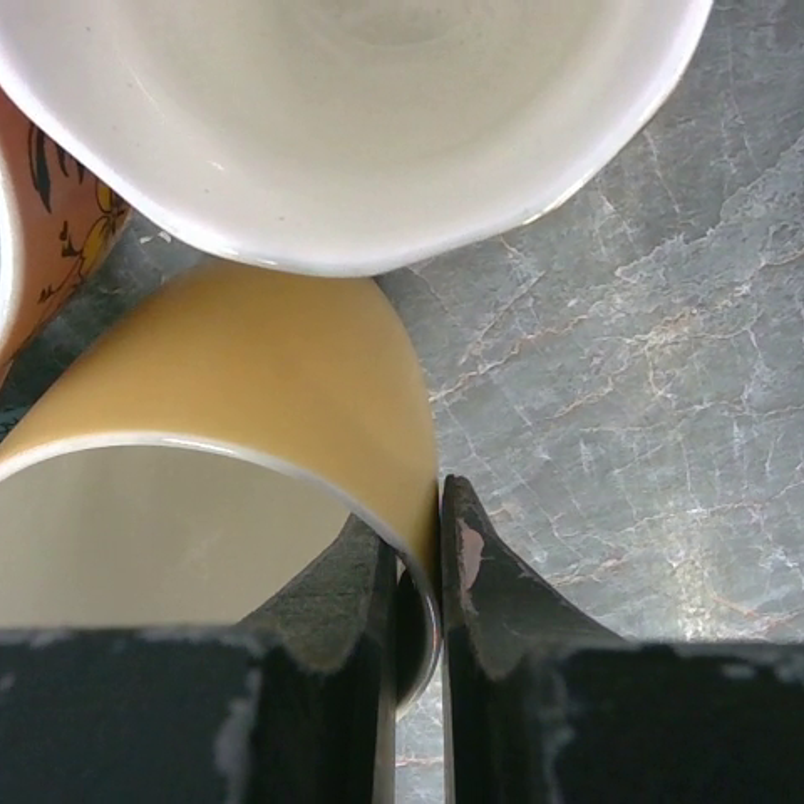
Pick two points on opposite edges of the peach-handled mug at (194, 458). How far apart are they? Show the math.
True size ≈ 6.5 cm
Edge pixels: (13, 430), (435, 497)
Apparent size = √((435 − 13)² + (497 − 430)²) = 427 px
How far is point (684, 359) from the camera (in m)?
0.214
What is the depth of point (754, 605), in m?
0.260
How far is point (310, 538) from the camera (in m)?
0.166
